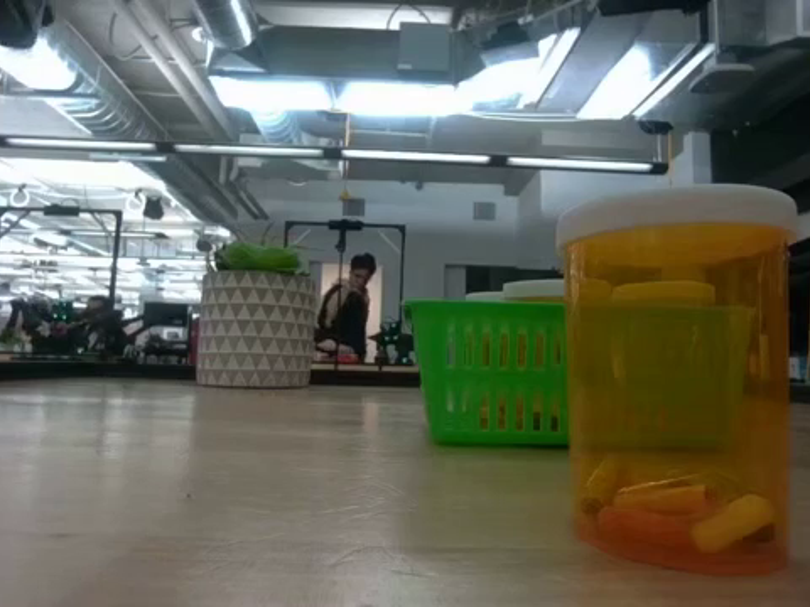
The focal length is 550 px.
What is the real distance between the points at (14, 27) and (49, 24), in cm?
2.2
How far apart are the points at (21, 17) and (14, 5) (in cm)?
0.5
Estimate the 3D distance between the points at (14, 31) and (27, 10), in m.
0.013
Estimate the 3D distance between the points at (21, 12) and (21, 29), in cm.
1.2
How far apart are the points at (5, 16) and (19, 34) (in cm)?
1.0
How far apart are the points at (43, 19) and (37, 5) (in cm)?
1.5
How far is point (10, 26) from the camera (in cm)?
18.6
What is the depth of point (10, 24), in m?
0.186
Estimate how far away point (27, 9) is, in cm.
18.0
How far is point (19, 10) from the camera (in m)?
0.177
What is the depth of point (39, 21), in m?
0.202
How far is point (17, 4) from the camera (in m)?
0.174
